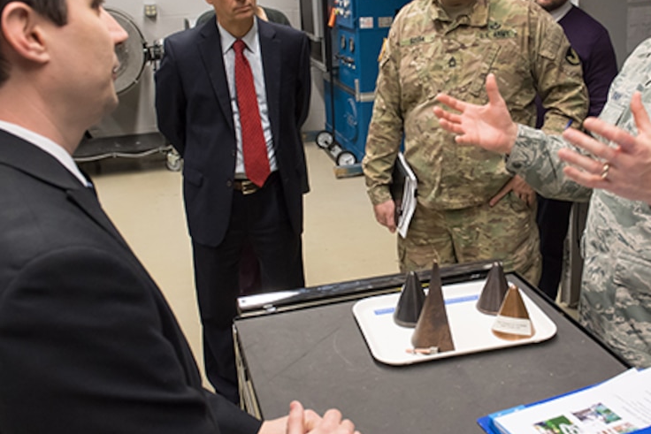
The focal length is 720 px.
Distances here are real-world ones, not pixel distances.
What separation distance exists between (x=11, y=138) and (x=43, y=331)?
0.22 m

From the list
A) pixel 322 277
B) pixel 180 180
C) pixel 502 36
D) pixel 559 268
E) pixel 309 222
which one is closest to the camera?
pixel 502 36

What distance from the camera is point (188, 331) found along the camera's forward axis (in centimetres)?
342

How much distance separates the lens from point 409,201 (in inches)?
93.9

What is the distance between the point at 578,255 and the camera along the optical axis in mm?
3235

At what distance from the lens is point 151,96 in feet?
21.2

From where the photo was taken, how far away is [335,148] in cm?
617

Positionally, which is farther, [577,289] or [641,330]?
[577,289]

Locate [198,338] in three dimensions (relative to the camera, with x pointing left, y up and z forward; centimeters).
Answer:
(59, -56, 339)

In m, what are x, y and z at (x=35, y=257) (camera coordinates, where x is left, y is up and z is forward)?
(0.27, -0.04, 0.70)

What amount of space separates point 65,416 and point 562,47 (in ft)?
6.54

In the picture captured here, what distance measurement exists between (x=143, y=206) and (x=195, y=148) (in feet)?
8.95

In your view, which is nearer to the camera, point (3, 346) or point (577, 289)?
point (3, 346)

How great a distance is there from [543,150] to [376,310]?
534mm

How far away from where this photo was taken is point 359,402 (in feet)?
4.05

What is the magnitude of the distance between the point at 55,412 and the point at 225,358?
2153mm

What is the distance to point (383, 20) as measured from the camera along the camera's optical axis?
5317mm

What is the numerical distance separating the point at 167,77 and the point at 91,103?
5.96 feet

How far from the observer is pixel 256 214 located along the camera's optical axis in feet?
8.97

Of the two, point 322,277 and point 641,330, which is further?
point 322,277

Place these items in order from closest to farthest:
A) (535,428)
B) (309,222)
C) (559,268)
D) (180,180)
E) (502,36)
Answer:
(535,428), (502,36), (559,268), (309,222), (180,180)

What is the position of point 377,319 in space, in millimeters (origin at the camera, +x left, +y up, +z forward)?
(-107, -211, 1488)

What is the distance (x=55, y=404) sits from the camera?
28.4 inches
